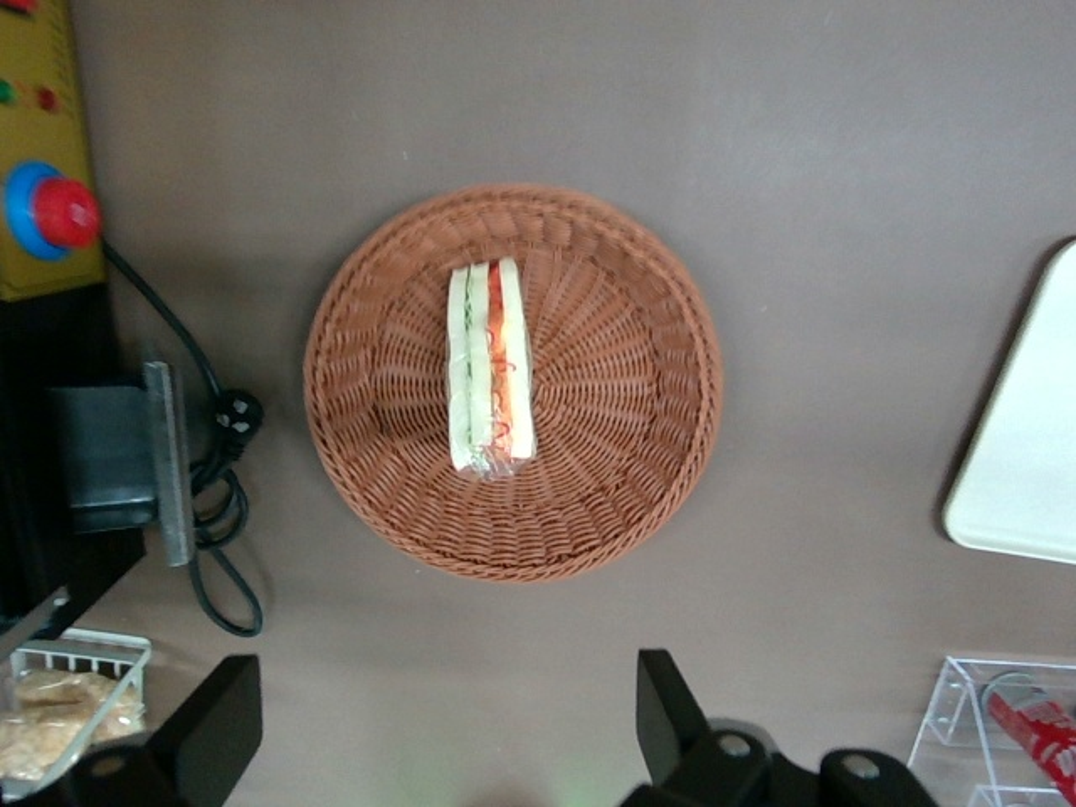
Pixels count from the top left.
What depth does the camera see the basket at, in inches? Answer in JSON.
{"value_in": 19.6}
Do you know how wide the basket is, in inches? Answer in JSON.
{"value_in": 11.4}
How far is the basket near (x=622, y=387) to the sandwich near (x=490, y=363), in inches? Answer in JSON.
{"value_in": 5.0}
